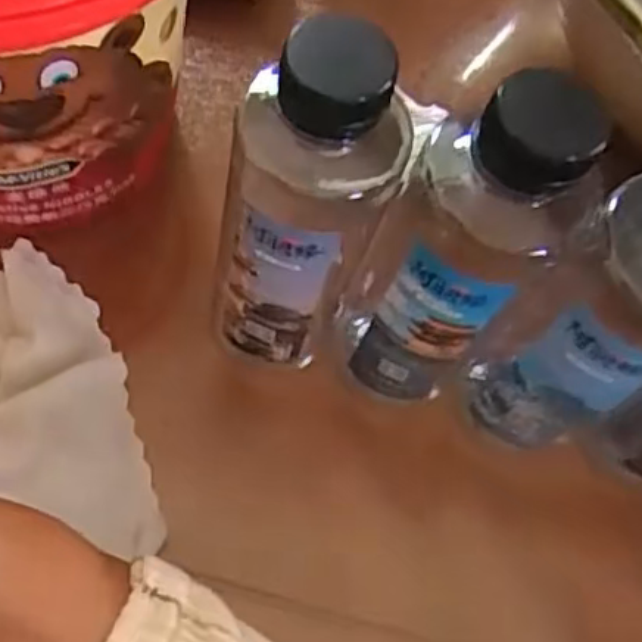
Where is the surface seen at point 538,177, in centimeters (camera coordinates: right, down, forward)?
(5.8, -3.9, 23.7)

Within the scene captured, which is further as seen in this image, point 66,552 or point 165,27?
point 165,27

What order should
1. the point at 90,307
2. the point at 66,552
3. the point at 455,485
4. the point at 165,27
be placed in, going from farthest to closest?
the point at 455,485 → the point at 90,307 → the point at 165,27 → the point at 66,552

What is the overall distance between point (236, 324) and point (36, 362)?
0.085 meters

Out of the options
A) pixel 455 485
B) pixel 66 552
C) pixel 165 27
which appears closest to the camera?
pixel 66 552

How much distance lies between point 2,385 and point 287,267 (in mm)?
135

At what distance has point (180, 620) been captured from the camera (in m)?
0.277

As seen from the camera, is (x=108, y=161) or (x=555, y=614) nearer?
(x=108, y=161)

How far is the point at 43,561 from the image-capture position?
0.272m

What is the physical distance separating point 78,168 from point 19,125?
0.139 ft

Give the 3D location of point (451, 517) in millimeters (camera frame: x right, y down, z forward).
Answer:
(72, 111, 511)

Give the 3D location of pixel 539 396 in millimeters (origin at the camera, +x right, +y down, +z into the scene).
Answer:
(78, 26, 324)

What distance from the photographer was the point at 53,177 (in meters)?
0.341

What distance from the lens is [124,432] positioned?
350mm

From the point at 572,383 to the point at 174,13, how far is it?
0.198 m

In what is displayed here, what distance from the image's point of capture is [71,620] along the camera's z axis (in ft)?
0.873

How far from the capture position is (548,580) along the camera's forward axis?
507 mm

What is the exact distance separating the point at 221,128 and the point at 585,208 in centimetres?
22.2

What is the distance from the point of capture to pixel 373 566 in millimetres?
538

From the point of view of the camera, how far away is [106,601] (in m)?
0.273

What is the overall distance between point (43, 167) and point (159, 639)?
185 mm

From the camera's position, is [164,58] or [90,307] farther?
[90,307]

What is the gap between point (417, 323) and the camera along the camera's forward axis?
302 millimetres
